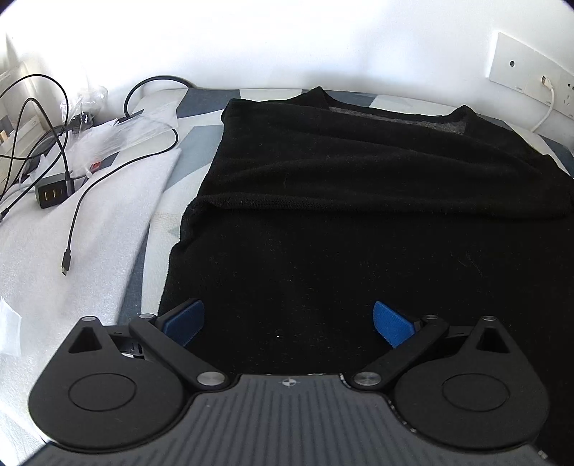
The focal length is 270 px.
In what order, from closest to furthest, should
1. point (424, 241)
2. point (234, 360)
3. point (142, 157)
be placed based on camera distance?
point (234, 360), point (424, 241), point (142, 157)

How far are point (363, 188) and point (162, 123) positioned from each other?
0.279 meters

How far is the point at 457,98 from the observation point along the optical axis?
1.062ft

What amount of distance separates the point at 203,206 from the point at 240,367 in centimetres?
12.1

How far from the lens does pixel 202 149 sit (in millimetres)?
274

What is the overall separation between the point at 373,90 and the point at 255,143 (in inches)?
9.28

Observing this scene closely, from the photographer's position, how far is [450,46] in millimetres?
261

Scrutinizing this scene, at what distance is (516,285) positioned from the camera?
0.151 metres

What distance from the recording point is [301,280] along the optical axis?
168 millimetres

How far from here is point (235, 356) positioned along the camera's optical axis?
141 millimetres

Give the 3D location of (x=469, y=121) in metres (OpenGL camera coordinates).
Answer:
(0.244, 0.156, -0.274)

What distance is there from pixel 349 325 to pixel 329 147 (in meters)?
0.155

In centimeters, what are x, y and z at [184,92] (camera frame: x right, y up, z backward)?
(-16.5, 23.2, -36.0)

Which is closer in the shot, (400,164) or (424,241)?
(424,241)

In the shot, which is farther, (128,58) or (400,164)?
(128,58)

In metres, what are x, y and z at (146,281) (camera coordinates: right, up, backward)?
(-0.106, -0.033, -0.179)

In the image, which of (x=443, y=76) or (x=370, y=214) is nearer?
(x=370, y=214)

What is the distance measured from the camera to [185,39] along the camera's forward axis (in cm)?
30.1

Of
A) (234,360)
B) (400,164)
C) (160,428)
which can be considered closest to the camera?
(160,428)

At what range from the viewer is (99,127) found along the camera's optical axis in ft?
1.183

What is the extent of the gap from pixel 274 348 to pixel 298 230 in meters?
0.084

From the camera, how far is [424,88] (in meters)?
0.326

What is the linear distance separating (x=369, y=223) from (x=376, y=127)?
11.8 centimetres
